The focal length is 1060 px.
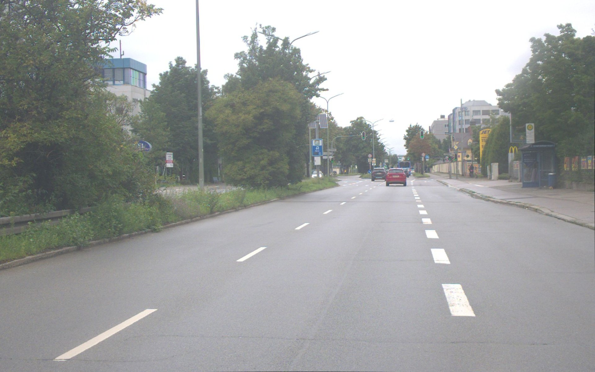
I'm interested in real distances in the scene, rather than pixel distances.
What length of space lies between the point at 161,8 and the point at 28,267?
22.3 feet

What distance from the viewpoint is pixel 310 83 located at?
55.4 meters

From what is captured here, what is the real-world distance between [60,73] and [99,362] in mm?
11270

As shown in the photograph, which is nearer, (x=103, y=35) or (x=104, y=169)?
(x=103, y=35)

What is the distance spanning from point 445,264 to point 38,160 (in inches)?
295

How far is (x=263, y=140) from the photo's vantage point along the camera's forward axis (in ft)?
176

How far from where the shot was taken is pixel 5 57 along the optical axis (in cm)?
1857

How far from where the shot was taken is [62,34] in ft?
65.7

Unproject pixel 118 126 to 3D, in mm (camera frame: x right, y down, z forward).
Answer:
(-3671, -1144, 22073)

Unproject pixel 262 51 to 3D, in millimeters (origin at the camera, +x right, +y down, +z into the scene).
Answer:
(-1730, -6716, 54807)

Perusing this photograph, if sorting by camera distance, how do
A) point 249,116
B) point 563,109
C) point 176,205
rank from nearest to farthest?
point 176,205
point 249,116
point 563,109

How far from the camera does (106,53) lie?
65.4 ft

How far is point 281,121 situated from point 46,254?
35.6m

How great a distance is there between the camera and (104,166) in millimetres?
21748

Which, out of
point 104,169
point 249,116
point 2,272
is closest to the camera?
point 2,272

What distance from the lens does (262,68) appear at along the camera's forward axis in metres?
55.1

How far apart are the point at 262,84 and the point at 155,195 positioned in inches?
1115

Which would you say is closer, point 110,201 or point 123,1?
point 123,1

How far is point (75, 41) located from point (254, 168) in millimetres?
32706

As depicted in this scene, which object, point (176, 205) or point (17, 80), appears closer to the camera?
point (17, 80)

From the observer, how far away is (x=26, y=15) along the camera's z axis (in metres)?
19.7

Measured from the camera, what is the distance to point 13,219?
17.5 m

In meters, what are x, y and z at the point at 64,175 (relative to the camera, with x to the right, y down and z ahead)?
(-4.48, -0.13, 20.59)
